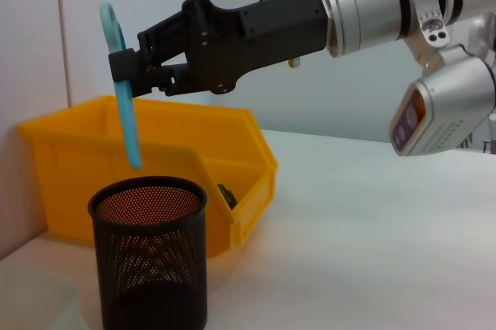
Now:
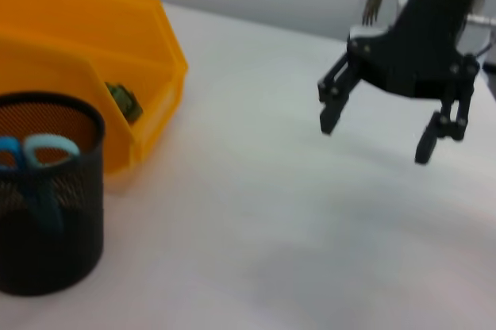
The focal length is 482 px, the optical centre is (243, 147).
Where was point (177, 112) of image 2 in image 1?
[271, 210]
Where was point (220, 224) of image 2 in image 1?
[316, 301]
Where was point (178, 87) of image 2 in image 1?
[271, 184]
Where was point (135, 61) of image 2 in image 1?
[233, 165]
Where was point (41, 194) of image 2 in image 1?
[158, 251]
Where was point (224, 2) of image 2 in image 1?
[311, 124]
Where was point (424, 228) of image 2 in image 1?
out of view
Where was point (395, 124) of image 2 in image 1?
[494, 213]
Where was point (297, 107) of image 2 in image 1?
[387, 202]
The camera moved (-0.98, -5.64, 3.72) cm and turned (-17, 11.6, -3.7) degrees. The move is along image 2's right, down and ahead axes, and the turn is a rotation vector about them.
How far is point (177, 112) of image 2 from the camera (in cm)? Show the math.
Same point in image 1: (271, 210)
Lens distortion: small
With the camera's turn undone = (271, 210) rotated by (17, -11.6, 3.7) degrees = (173, 64)
Disparity in y = 64 - 112 = -48 px
Pixels from centre = 64 - 147 = -83 px
Depth = (focal length * move down - pixels from centre * move ahead) / disparity = (482 * (-5.64) - (-83) * 3.72) / (-48) = (-2718.48 - (-308.76)) / (-48) = -2409.72 / (-48) = 50.2 cm
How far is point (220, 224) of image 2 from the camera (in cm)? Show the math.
Same point in image 1: (316, 301)
Lens distortion: small
With the camera's turn undone = (316, 301) rotated by (17, -11.6, 3.7) degrees = (211, 153)
Disparity in y = 153 - 224 = -71 px
Pixels from centre = 153 - 147 = 6 px
Depth = (focal length * move down - pixels from centre * move ahead) / disparity = (482 * (-5.64) - 6 * 3.72) / (-71) = (-2718.48 - 22.32) / (-71) = -2740.8 / (-71) = 38.6 cm
